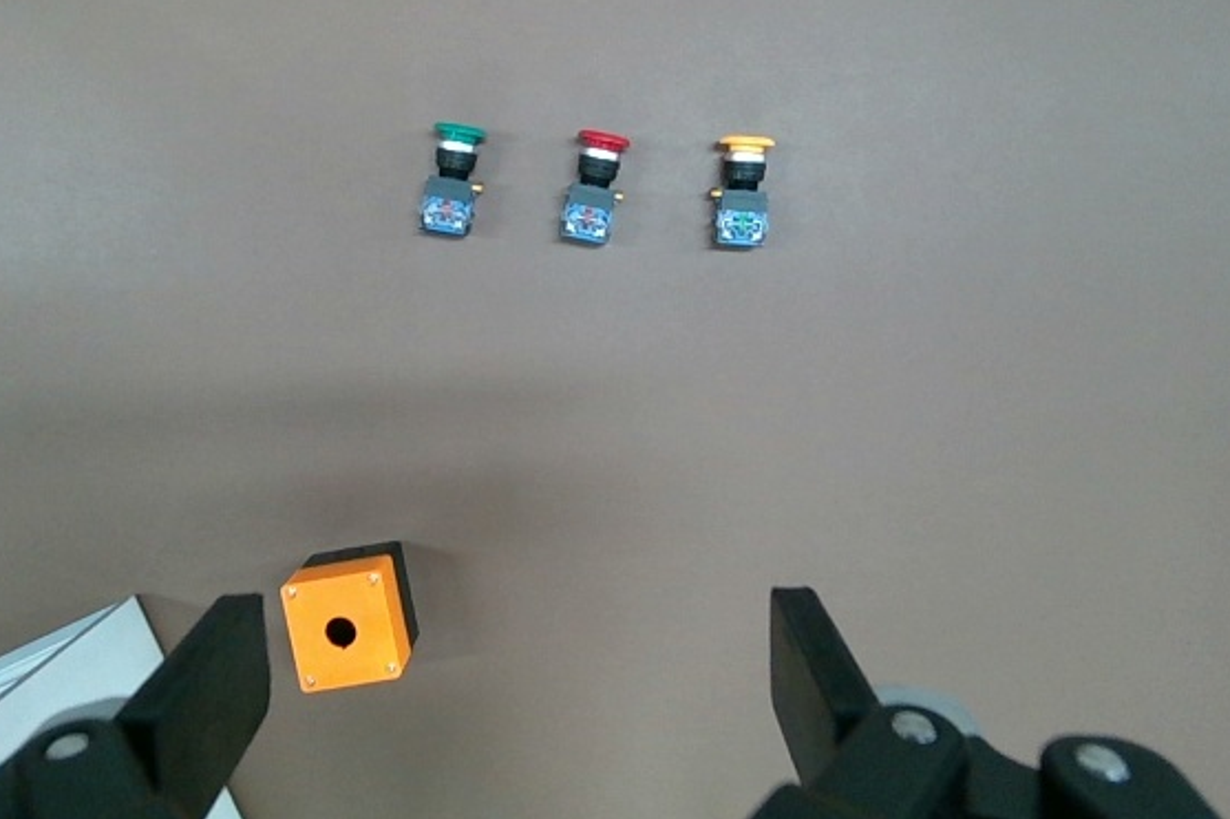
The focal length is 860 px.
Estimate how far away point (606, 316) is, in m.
0.63
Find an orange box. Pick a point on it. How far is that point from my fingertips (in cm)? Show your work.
Where the fingertips would meet: pixel (518, 605), depth ≈ 16.4 cm
Orange box: pixel (352, 621), depth ≈ 58.2 cm
Forward = object depth − fingertip depth = 58.2 − 16.4 = 41.8 cm
Right of the fingertips ≈ -14.1 cm
Down from the fingertips ≈ 16.4 cm
Straight-line distance = √(forward² + right² + down²) = √(41.8² + (-14.1)² + 16.4²) = 47.1 cm
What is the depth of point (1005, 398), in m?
0.63
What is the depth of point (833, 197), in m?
0.62
